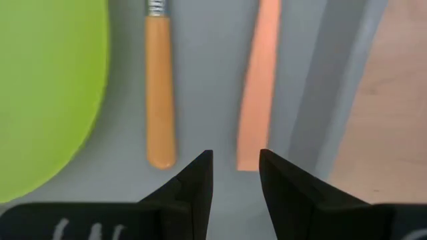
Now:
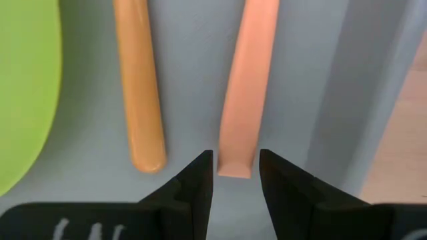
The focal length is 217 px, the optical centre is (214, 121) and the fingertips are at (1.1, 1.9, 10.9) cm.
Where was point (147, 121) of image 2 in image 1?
[163, 126]
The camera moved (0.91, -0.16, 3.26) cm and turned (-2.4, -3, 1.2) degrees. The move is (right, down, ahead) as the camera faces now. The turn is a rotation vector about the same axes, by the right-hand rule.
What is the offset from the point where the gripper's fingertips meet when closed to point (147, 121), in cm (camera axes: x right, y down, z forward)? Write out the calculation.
In image 1: (163, 126)
Lens distortion: small
Without the rotation = (163, 126) rotated by (2.4, 3, -1.2) degrees = (175, 118)
Disparity in x = 175 − 147 = 28 px
Pixels from centre = 175 − 214 = -39 px
Depth = (focal length × move right − pixels from centre × move ahead) ÷ disparity = (217 × 0.91 − (-39) × 3.26) ÷ 28 = (197.47 − (-127.14)) ÷ 28 = 324.61 ÷ 28 = 11.6 cm
Right of the camera = (x − centre x) × depth ÷ focal length = (147 − 214) × 11.6 ÷ 217 = -3.6 cm
Down from the camera = (y − centre y) × depth ÷ focal length = (121 − 121) × 11.6 ÷ 217 = 0.0 cm
Offset = (right, down, depth) − fingertips = (-3.6, 0.0, 11.6) − (1.1, 1.9, 10.9) = (-4.7, -1.9, 0.7) cm
Is that point where the fingertips would close? maybe
